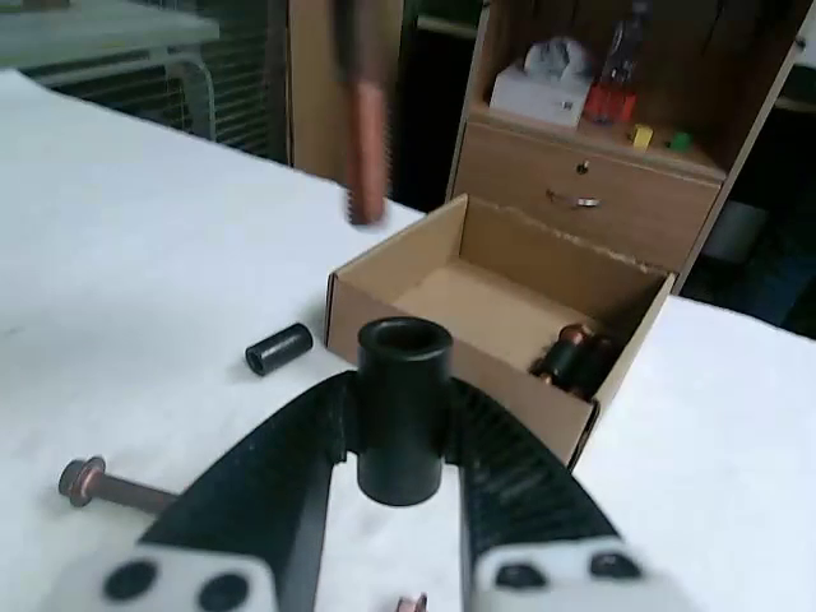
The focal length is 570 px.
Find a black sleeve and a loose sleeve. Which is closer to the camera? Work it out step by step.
Black sleeve: pixel (404, 380), depth ~ 12.0 cm
Loose sleeve: pixel (278, 348), depth ~ 30.4 cm
Comparison: 12.0 < 30.4
Closer to the camera: black sleeve
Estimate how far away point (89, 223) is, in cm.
40.6
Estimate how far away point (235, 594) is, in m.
0.070
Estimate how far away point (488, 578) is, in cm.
7.4
